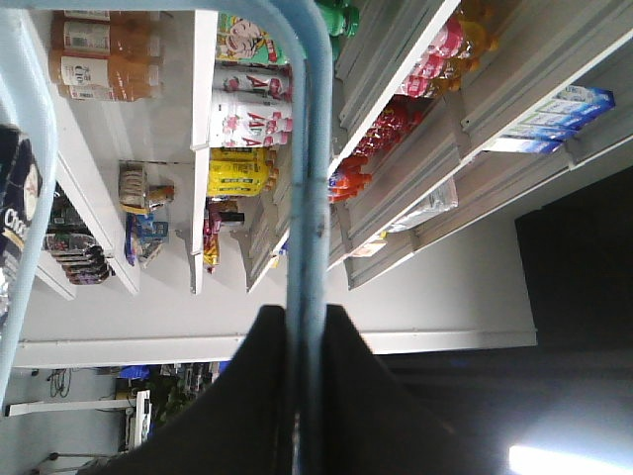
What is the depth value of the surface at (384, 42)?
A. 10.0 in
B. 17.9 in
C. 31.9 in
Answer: C. 31.9 in
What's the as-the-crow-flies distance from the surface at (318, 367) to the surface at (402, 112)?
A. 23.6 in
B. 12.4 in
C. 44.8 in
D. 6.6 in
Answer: C. 44.8 in
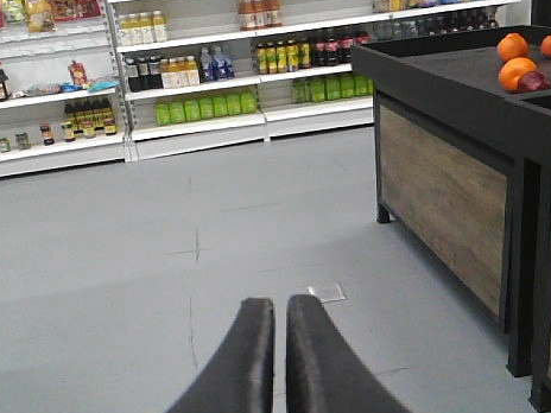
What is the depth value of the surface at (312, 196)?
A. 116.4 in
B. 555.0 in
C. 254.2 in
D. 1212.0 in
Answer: A. 116.4 in
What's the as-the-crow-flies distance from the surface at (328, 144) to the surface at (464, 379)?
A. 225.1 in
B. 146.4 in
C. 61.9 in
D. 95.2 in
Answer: D. 95.2 in
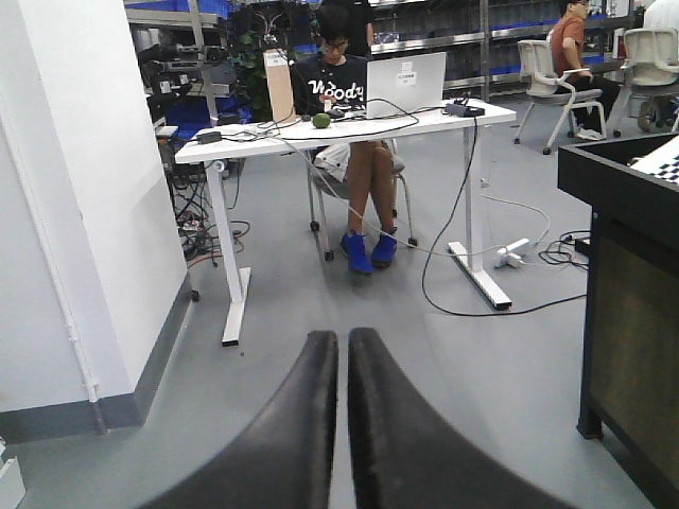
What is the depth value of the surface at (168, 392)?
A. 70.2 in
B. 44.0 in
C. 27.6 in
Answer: A. 70.2 in
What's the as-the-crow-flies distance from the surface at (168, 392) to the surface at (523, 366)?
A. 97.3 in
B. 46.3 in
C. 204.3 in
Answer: B. 46.3 in
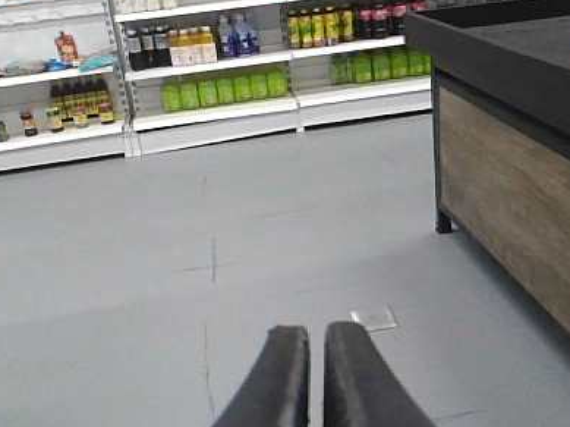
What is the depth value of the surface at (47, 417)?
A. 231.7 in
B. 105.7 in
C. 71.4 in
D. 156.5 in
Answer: C. 71.4 in
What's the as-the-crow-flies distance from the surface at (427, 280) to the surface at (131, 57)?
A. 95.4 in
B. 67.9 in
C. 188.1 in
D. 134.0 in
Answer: A. 95.4 in
